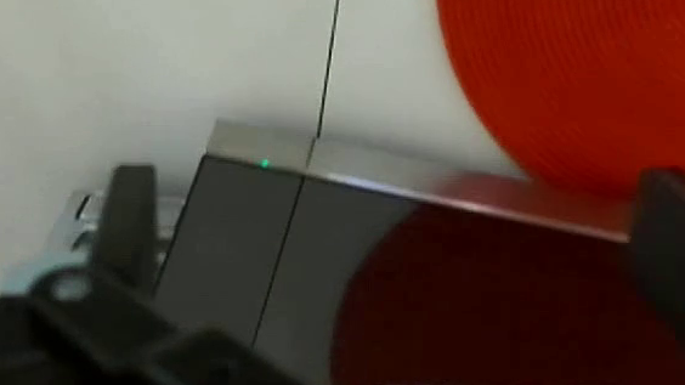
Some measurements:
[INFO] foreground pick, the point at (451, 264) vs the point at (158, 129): The point at (451, 264).
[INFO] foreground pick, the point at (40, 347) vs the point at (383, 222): The point at (40, 347).
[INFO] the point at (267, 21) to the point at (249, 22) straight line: 1.2 centimetres.
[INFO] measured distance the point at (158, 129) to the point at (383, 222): 18.5 centimetres.
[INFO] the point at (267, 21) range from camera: 55.3 centimetres.
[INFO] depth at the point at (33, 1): 55.7 centimetres.
